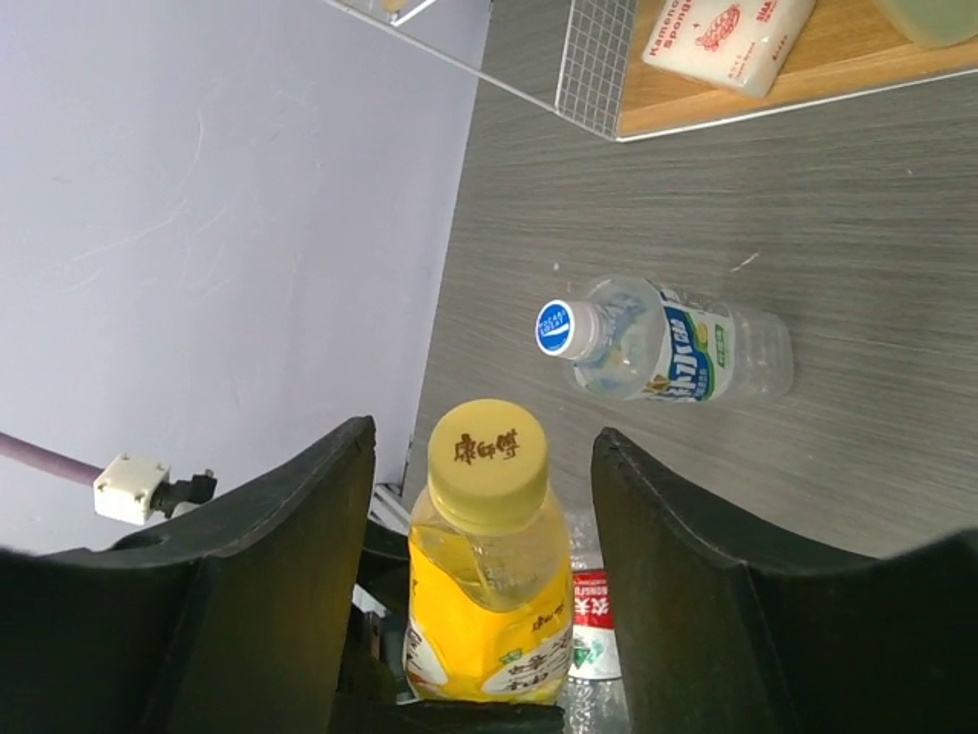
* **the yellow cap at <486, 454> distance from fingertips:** 0.7 centimeters
